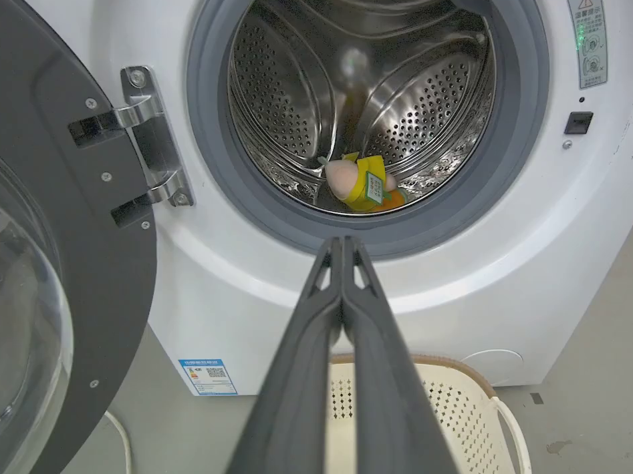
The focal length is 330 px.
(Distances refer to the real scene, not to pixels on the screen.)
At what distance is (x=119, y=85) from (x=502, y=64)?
0.354 m

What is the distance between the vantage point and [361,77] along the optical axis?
619 millimetres

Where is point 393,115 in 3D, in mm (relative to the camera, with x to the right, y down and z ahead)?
(158, -255, 665)

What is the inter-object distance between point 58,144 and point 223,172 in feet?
0.447

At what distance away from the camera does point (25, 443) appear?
215 mm

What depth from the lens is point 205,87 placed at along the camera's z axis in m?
0.299

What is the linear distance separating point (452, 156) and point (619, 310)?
520 mm

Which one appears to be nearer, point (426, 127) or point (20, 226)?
point (20, 226)

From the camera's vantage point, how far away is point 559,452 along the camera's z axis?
470mm

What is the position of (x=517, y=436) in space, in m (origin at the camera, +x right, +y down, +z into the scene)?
(0.229, 0.232, 0.353)

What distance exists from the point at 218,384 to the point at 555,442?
0.558 metres

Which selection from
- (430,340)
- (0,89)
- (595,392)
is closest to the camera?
(0,89)

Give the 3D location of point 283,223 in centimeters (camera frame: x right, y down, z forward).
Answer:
(-4.0, -1.6, 38.6)

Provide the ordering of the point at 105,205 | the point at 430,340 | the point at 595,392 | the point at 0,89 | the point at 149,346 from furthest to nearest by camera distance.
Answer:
the point at 149,346, the point at 595,392, the point at 430,340, the point at 105,205, the point at 0,89

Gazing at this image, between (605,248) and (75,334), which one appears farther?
(605,248)

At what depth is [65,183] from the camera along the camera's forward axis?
0.258 meters

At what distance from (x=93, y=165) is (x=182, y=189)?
97 millimetres

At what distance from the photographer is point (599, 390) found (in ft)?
1.746

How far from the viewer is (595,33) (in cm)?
24.0

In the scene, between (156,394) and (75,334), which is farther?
(156,394)

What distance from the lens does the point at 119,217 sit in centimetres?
30.5

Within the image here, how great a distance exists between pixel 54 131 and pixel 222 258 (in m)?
0.217

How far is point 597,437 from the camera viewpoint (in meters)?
0.476
